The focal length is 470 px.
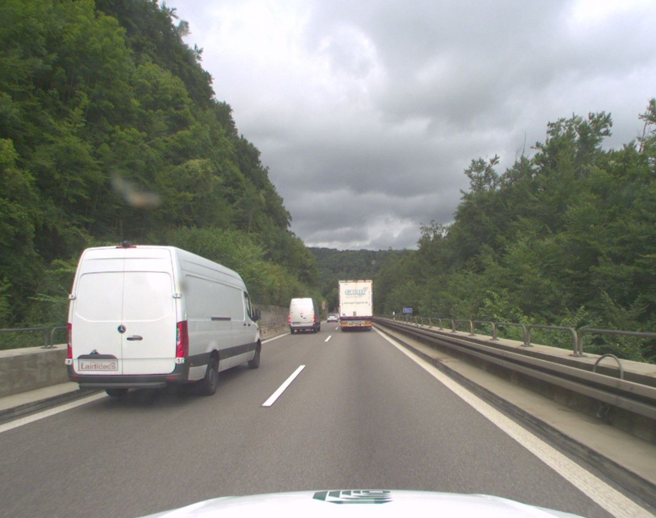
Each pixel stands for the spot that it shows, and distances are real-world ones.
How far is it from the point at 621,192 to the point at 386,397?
67.0 ft

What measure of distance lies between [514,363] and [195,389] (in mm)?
5621

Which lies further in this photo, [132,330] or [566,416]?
[132,330]

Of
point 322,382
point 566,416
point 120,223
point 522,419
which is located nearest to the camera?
point 566,416

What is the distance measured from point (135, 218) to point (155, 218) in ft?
8.94

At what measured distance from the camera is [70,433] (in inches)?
205

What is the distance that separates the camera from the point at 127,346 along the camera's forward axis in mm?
6305

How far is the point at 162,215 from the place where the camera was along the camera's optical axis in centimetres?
3538

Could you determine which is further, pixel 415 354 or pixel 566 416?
pixel 415 354

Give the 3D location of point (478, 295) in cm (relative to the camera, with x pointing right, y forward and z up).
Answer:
(1021, 3152, -252)

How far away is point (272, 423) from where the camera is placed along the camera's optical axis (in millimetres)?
6480

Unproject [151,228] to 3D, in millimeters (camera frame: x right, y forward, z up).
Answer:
(-14512, 40312, 2339)

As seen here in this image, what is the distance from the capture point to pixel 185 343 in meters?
7.39

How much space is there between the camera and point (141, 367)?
627 centimetres

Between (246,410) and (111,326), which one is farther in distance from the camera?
(246,410)

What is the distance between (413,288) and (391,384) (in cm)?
5594

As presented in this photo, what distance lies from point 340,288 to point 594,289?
17923mm

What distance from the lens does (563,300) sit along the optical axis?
22300mm

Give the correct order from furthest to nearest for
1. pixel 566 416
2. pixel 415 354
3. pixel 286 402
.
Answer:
pixel 415 354 → pixel 286 402 → pixel 566 416

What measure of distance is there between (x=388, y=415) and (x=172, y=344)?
3316 millimetres

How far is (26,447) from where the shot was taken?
5.56 meters

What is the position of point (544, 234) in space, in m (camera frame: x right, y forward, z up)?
(14.85, 32.23, 1.57)

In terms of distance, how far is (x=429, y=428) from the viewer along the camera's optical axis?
593 centimetres
